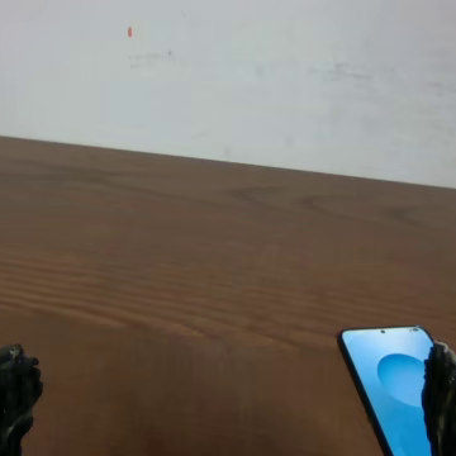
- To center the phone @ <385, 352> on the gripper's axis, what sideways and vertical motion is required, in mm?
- right 114 millimetres / down 147 millimetres
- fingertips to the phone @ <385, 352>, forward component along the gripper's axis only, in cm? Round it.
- approx. 17 centimetres
